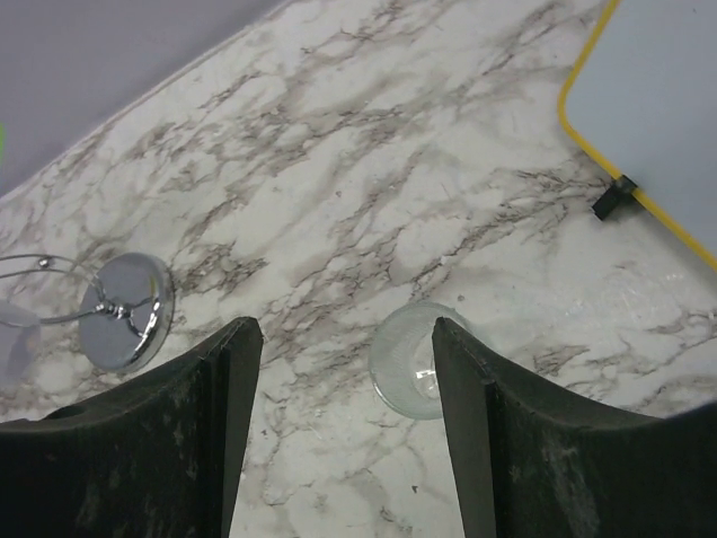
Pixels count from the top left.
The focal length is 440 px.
[INFO] the spot at pixel (612, 335) camera depth: 31.3 cm
[INFO] the spot at pixel (89, 53) range from camera: 58.0 cm
[INFO] farther target (the spot at pixel (152, 65), the spot at pixel (506, 27)): The spot at pixel (152, 65)
[INFO] the spot at pixel (466, 85) depth from viewpoint: 41.6 cm
